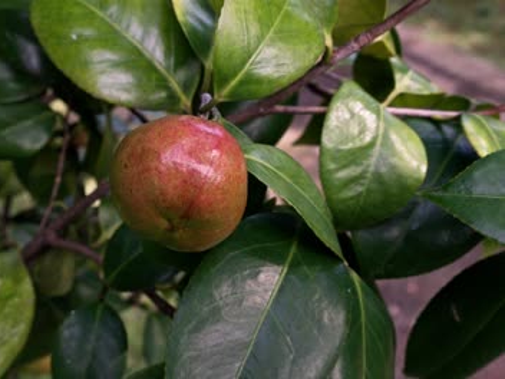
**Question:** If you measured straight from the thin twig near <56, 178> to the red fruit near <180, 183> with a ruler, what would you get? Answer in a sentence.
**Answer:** In the real scene, the thin twig near <56, 178> and the red fruit near <180, 183> are separated by 150 millimeters, point to point.

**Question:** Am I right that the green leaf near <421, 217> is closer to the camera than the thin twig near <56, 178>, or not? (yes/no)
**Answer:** yes

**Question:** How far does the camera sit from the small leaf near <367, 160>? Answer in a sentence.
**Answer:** The estimated depth of the small leaf near <367, 160> from the camera is 345 millimeters.

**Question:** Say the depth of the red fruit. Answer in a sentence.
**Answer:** The distance between the lens and the red fruit is 308 millimeters.

